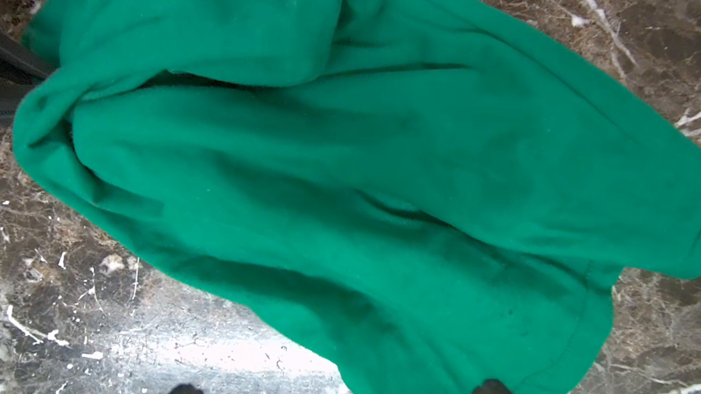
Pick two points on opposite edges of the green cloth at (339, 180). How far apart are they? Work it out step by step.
True size ≈ 23.2 cm
Endpoints: (243, 303), (481, 2)
Size in pixels = sqrt((481 - 243)^2 + (303 - 2)^2) = 384 px
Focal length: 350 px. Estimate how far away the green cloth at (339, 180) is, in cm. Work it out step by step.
Distance from the camera = focal length * true size / size in pixels = 350 * 23.2 / 384 = 21.1 cm
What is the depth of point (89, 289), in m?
0.24
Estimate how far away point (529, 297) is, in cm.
22.2
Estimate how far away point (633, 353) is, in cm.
24.1
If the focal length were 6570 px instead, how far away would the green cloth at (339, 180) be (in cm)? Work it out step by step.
Distance from the camera = focal length * true size / size in pixels = 6570 * 23.2 / 384 = 396.9 cm
